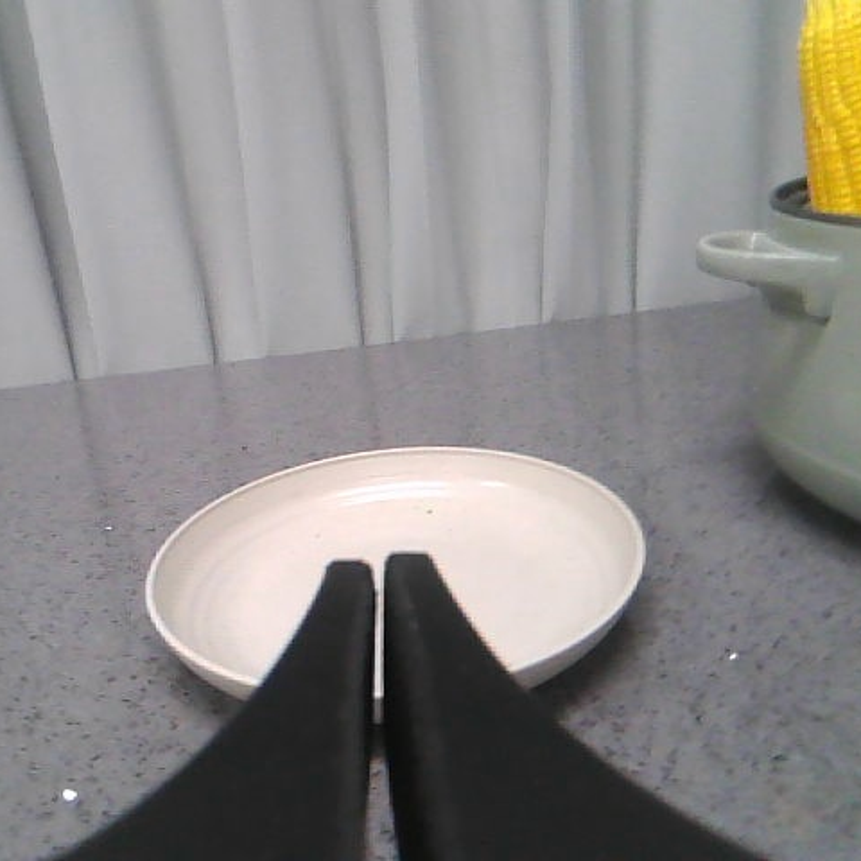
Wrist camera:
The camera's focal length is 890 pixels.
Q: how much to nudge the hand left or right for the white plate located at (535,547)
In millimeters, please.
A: 74 right
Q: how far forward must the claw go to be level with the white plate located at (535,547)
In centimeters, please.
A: 23.4
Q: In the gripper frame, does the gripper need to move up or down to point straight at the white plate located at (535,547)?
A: down
